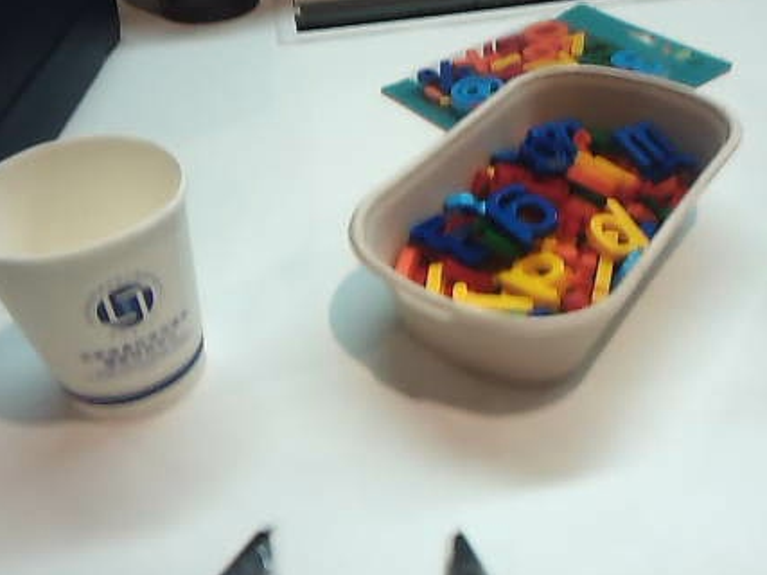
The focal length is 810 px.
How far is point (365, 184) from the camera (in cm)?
42.3
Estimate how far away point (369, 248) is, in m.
0.307
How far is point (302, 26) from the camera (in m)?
0.583
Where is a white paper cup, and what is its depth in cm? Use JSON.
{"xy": [74, 229], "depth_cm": 30.8}
